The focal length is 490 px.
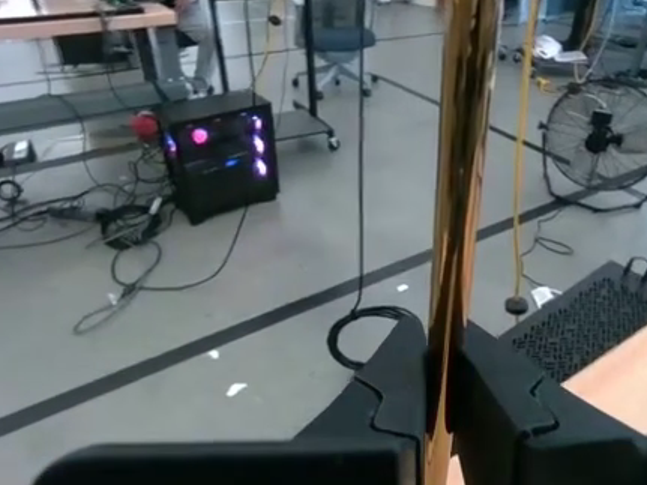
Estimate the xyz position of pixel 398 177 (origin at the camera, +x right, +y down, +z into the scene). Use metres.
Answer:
(0.411, -0.349, 2.609)

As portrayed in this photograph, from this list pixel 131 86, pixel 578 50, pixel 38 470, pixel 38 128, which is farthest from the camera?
pixel 578 50

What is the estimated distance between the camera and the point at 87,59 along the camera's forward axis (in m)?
2.616

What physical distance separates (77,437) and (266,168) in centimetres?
139.3

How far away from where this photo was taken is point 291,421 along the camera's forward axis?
137.1 cm

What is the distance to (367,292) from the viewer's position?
183.4 centimetres

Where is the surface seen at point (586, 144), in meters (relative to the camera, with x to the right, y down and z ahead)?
(1.285, -0.480, 2.241)

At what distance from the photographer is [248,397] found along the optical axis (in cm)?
145.6

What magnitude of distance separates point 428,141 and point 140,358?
2124 millimetres

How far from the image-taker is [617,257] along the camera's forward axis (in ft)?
6.333

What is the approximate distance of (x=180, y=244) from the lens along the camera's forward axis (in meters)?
2.163

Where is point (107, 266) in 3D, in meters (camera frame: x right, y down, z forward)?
(-0.855, 0.097, 2.054)

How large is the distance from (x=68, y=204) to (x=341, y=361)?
5.458ft

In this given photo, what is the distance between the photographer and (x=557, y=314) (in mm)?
883

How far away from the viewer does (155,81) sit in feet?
7.732

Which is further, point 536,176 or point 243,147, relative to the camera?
point 536,176

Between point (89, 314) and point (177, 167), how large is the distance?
71.2 centimetres

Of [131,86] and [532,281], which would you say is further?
[131,86]

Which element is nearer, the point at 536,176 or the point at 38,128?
the point at 38,128

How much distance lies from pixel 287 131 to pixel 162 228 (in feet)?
3.287

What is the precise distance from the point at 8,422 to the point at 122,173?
149.3 centimetres

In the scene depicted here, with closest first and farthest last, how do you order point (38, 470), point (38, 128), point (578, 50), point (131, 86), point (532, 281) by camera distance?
point (38, 470) → point (532, 281) → point (38, 128) → point (131, 86) → point (578, 50)

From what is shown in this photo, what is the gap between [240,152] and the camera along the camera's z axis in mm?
2281
